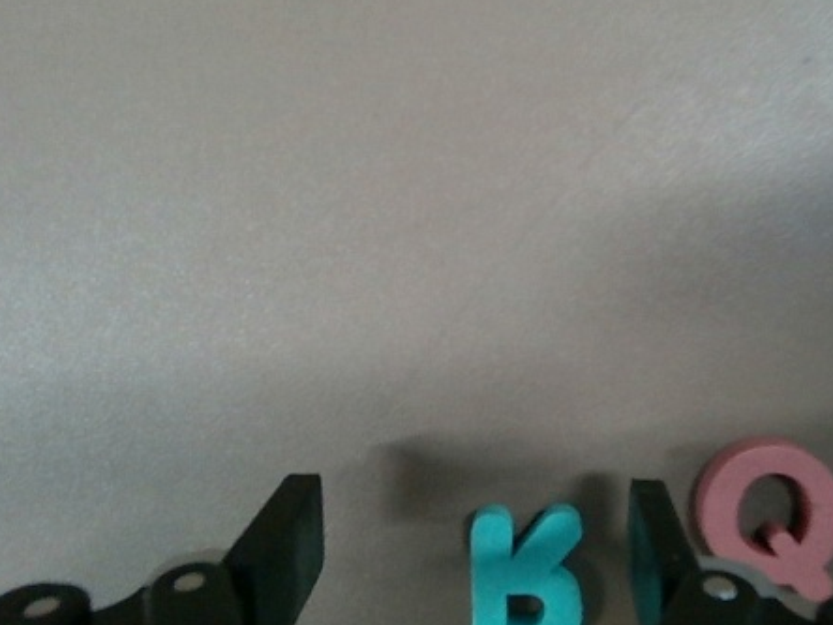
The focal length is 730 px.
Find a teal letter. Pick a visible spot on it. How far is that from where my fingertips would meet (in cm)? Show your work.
Where the fingertips would meet: pixel (474, 530), depth ≈ 16.4 cm
Teal letter: pixel (524, 595), depth ≈ 17.0 cm
Forward = object depth − fingertip depth = 17.0 − 16.4 = 0.6 cm
Right of the fingertips ≈ 1.1 cm
Down from the fingertips ≈ 1.7 cm
Straight-line distance = √(forward² + right² + down²) = √(0.6² + 1.1² + 1.7²) = 2.1 cm
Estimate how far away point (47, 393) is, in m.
0.17
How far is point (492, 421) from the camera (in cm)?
17.3
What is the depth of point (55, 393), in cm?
17.4
